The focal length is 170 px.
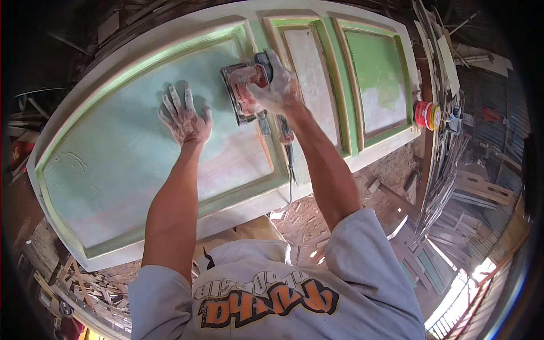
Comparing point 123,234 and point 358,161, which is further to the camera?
point 358,161

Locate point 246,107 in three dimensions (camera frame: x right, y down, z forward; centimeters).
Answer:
(-6.0, -18.2, 42.8)

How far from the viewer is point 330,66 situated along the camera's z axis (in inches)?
19.98

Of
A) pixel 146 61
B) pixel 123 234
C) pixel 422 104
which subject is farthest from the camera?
pixel 422 104

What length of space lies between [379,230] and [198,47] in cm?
63.2

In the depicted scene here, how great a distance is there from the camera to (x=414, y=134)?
780mm

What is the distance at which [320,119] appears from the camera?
1.902 ft

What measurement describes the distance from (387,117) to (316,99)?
442mm

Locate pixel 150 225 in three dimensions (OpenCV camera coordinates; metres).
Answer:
(-0.206, 0.083, 0.241)

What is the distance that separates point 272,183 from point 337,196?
0.314m

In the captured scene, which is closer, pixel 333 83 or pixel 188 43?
pixel 188 43

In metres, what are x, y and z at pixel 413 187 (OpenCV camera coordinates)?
(2.668, 0.188, 2.413)

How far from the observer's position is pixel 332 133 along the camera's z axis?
0.617 meters

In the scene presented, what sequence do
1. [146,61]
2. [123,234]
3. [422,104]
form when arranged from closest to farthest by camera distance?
[146,61] < [123,234] < [422,104]

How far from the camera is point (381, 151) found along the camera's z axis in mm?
735

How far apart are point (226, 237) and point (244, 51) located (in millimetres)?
674

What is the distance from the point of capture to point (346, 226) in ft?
0.978

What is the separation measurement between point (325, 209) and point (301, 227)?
5.323 feet

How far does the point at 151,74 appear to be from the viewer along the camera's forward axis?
1.173 feet

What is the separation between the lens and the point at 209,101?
0.448 m

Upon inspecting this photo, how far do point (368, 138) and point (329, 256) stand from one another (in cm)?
60.7

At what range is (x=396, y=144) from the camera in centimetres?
74.6

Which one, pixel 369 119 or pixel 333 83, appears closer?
pixel 333 83
